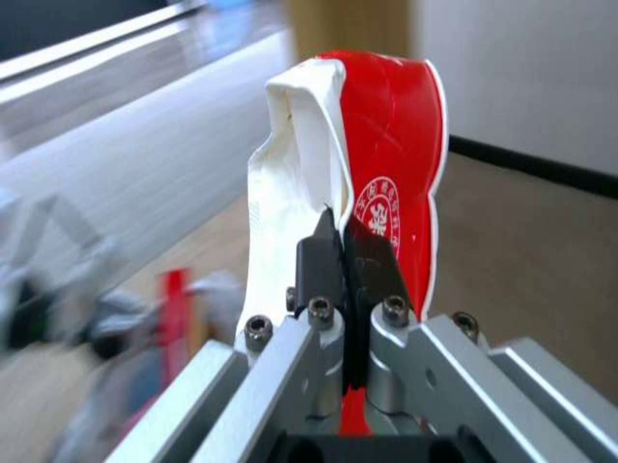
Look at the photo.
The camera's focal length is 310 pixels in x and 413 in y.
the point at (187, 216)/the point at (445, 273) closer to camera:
point at (445, 273)
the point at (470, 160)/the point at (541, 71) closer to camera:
point at (541, 71)
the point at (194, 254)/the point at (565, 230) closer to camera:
point at (565, 230)
